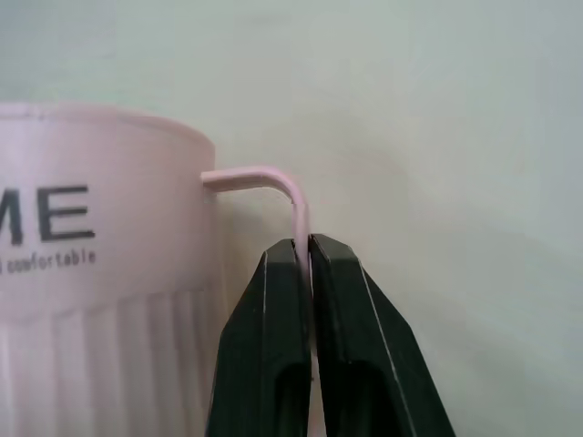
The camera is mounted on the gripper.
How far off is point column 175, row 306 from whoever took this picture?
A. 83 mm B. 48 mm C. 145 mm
A
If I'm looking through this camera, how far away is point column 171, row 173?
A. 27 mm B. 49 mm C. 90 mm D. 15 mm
C
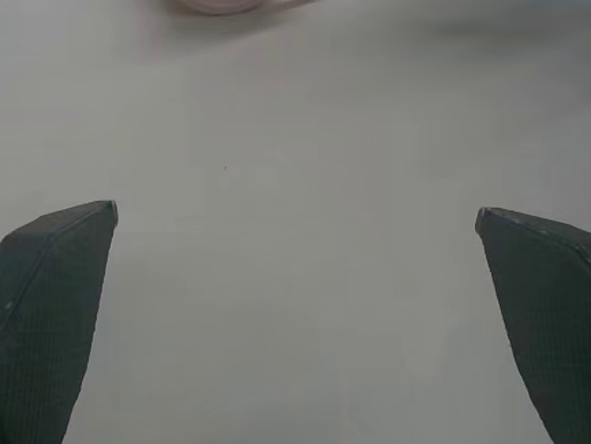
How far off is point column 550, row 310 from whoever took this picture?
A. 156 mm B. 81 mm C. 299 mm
B
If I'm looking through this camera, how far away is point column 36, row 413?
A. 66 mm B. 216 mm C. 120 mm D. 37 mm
A
